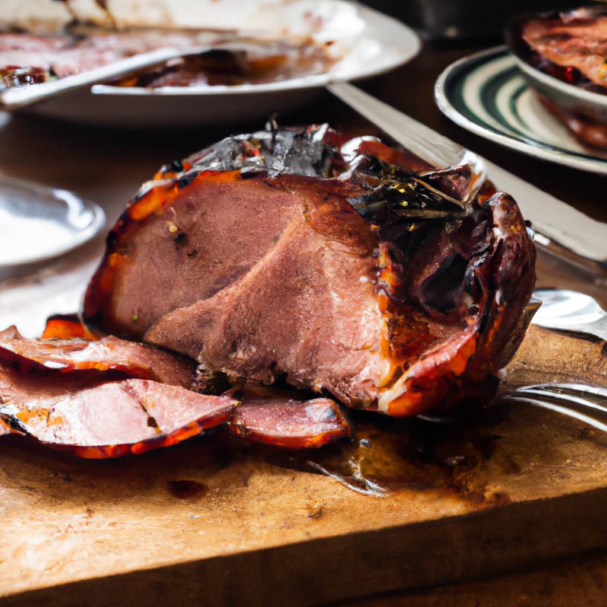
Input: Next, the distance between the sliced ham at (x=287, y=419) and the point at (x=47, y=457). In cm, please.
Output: 8.8 centimeters.
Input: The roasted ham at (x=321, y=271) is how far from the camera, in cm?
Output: 43.6 centimeters.
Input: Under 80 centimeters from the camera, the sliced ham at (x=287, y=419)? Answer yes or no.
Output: Yes.
